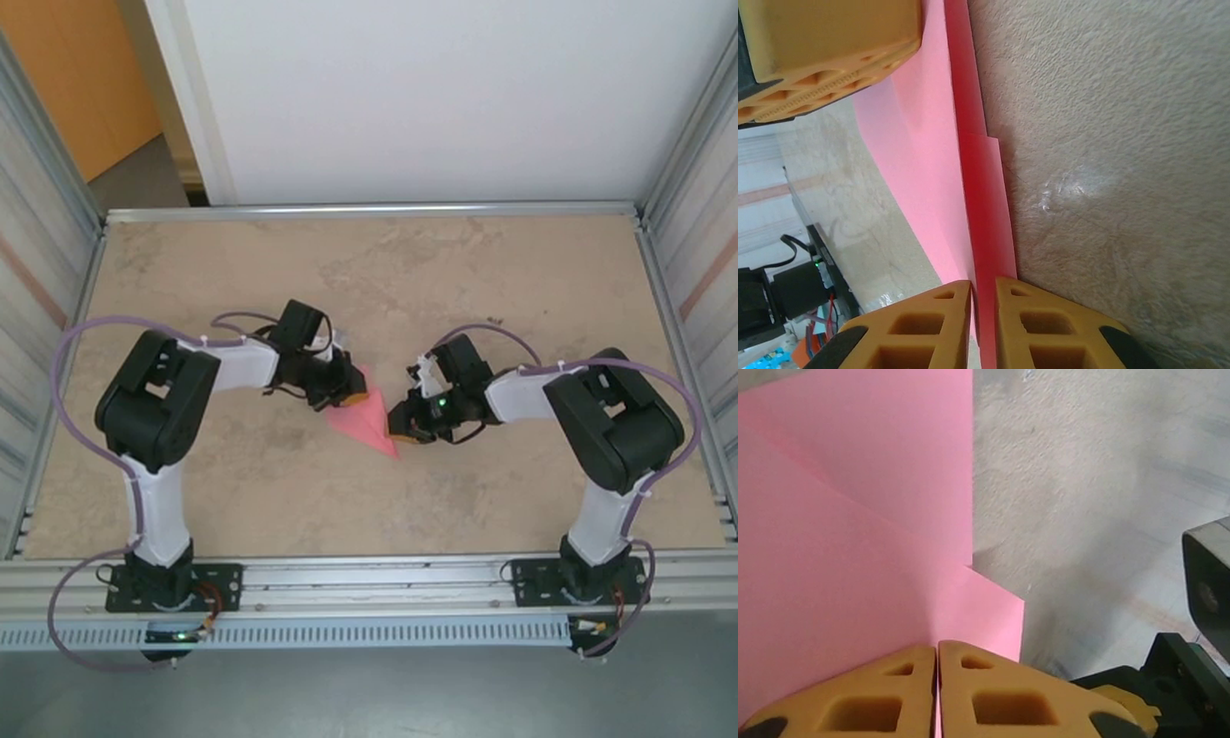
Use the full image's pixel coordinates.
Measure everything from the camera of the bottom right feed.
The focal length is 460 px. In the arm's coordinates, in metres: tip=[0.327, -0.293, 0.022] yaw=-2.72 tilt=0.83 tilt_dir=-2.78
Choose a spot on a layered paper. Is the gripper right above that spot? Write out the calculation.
Layered paper: pixel (794, 556)
Going straight down, the gripper lands at: (918, 650)
Offset right in the picture ≈ -0.024 m
Offset up in the picture ≈ 0.037 m
Picture right, in the arm's axes = (cos(yaw), sin(yaw)) = (cos(-2.72), sin(-2.72)) = (-0.912, -0.409)
Picture up, in the arm's axes = (-sin(yaw), cos(yaw)) = (0.409, -0.912)
Move = offset right × picture right + offset up × picture up = -0.024 × (-0.912, -0.409) + 0.037 × (0.409, -0.912) = (0.037, -0.024) m
Goal = tip + move = (0.327, -0.293) + (0.037, -0.024) = (0.364, -0.317) m
Distance to move = √(0.037² + (-0.024)²) = 0.044 m
Lined up (within 0.02 m)? 0.044 ≥ 0.02, so no
